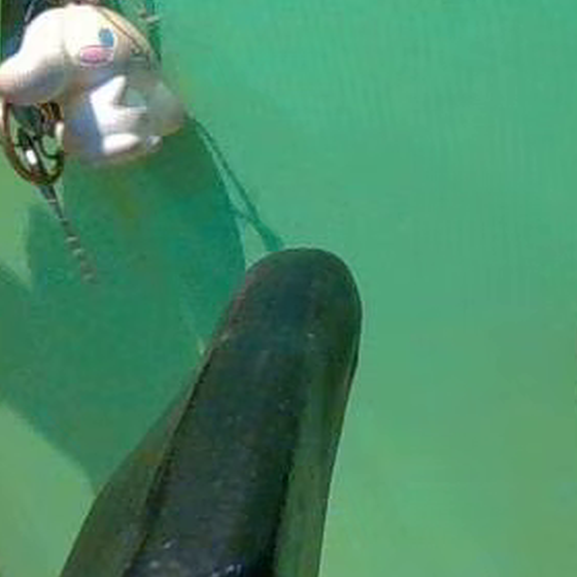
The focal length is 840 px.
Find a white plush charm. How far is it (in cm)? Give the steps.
Location: (83, 60)
Edges: (60, 126), (141, 33)
Size in the image = √((141 − 60)² + (126 − 33)²) = 123 px
Physical size ≈ 2.9 cm
Distance from the camera = focal length × physical size / size in the image = 840 × 2.9 / 123 = 19.8 cm
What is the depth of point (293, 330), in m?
0.076
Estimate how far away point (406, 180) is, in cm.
20.7
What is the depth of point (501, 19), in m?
0.179
